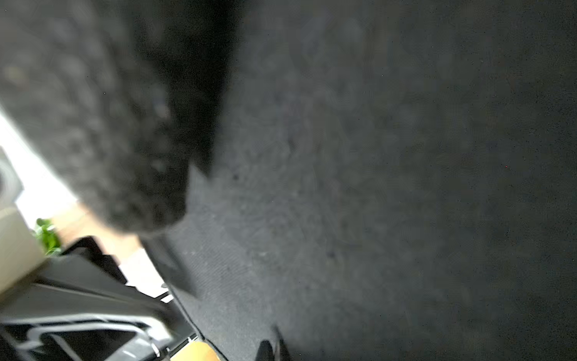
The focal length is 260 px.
Which of pixel (102,250) and pixel (2,255) is at the greater distance from the camera?
(A) pixel (102,250) (B) pixel (2,255)
A

Could you work out the distance between pixel (302,339) and pixel (75,263)?
(A) 13.7 cm (B) 28.8 cm (C) 19.9 cm
A

Farther one, pixel (75,263) or pixel (16,331)?
(A) pixel (75,263) (B) pixel (16,331)
A

How far does pixel (302,339) lie from the point of view of this shot?
(A) 3.2 cm (B) 10.4 cm (C) 7.0 cm (D) 4.8 cm
C

What's the camera depth reading for pixel (280,334)?
(A) 3.8 cm (B) 36.7 cm (C) 8.1 cm (D) 17.2 cm
C

If you stretched a string from pixel (2,255) straight to pixel (102,250), how long would it be?
(A) 3.0 cm (B) 9.2 cm (C) 5.2 cm
C

Less than 3 cm between the lens and pixel (314,354)?
(A) No (B) Yes
A

I want to know how far pixel (16,331) is from pixel (314,354).
(A) 25.8 cm (B) 13.8 cm (C) 48.6 cm (D) 7.3 cm
B

